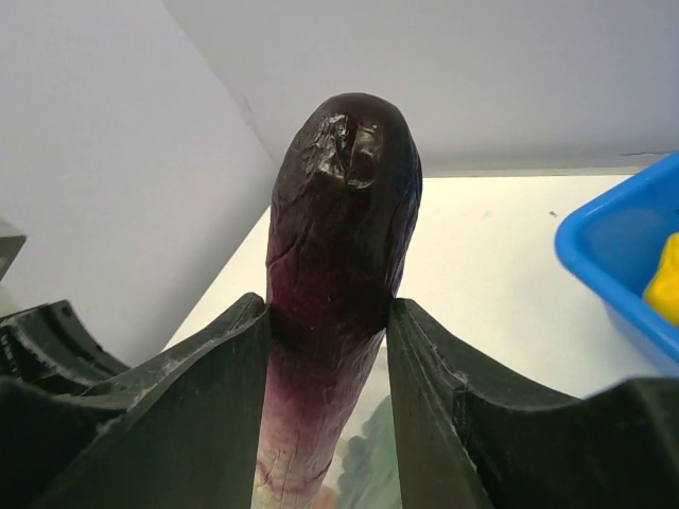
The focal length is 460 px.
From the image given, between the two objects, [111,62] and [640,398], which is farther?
[111,62]

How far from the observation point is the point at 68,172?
65.8cm

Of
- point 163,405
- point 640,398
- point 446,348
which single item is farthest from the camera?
point 446,348

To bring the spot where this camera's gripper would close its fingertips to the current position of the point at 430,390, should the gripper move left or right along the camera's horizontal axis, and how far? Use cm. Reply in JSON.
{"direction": "right", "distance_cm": 2.0}

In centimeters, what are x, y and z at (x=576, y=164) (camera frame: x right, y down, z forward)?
(32.1, -12.1, 61.8)

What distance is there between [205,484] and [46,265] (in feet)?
2.27

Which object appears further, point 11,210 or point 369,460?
point 11,210

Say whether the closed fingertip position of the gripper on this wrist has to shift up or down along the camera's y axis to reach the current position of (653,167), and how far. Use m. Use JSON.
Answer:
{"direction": "up", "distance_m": 0.093}

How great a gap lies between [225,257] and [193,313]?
0.14 meters

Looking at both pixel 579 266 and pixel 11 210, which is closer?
pixel 579 266

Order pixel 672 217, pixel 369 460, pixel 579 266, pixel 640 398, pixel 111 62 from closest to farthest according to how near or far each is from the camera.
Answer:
pixel 640 398 → pixel 579 266 → pixel 672 217 → pixel 369 460 → pixel 111 62

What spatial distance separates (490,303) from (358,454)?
22.1 centimetres

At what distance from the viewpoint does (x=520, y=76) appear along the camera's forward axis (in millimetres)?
571

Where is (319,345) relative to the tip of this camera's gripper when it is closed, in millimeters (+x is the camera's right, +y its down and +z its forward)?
(-2, 8, -18)

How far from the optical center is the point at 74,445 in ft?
0.14

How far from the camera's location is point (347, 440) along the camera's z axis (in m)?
0.48

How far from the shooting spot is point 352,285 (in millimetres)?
123

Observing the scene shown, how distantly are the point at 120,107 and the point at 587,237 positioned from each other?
673mm

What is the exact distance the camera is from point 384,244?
0.12 metres

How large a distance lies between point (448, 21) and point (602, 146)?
25.4cm

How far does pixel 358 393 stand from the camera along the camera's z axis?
152mm

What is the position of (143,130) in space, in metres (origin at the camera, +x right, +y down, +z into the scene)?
(-0.318, -0.201, 0.737)

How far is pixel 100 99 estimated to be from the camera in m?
0.68

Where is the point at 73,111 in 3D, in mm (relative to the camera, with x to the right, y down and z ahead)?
(-387, -208, 657)

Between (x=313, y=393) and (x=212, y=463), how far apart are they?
0.06 m

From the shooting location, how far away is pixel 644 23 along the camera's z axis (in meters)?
0.47

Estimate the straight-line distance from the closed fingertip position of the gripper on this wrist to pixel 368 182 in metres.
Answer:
0.05
